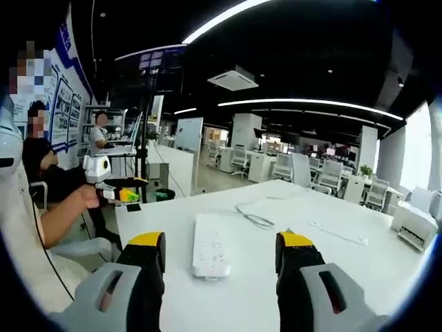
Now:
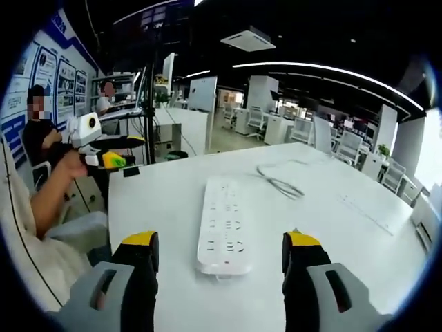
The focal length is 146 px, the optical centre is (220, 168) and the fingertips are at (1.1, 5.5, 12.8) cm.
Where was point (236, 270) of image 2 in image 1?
[219, 272]
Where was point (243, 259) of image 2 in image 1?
[223, 265]
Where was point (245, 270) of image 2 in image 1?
[225, 273]
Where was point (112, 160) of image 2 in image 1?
[128, 195]
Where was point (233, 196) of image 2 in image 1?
[216, 228]
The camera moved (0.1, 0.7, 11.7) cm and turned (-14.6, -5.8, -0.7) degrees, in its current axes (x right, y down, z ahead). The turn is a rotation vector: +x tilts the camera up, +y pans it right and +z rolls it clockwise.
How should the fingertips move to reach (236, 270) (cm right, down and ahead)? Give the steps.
Match in image 1: (219, 272)
Lens distortion: too large to triangulate
Depth ≈ 14.7 cm
Right of the camera ≈ 2.0 cm
Down from the camera ≈ 12.6 cm
From the fingertips = (right, down, depth) − fingertips = (2.0, 12.6, 14.7) − (1.1, 5.5, 12.8) = (0.9, 7.1, 1.9) cm
Would closing now pinch that exact spot? no
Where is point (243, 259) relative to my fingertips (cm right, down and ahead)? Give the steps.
Match in image 1: (223, 265)
Lens distortion: too large to triangulate
Depth ≈ 15.3 cm
Right of the camera ≈ 2.8 cm
Down from the camera ≈ 11.3 cm
From the fingertips = (right, down, depth) − fingertips = (2.8, 11.3, 15.3) − (1.1, 5.5, 12.8) = (1.7, 5.8, 2.5) cm
Would closing now pinch that exact spot? no
